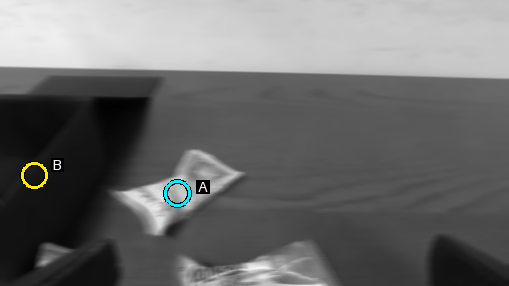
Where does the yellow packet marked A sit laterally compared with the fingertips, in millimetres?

left 86 mm

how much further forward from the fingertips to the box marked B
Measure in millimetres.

141 mm

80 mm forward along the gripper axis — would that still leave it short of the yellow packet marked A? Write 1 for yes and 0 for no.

1

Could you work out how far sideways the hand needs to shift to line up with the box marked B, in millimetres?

left 182 mm

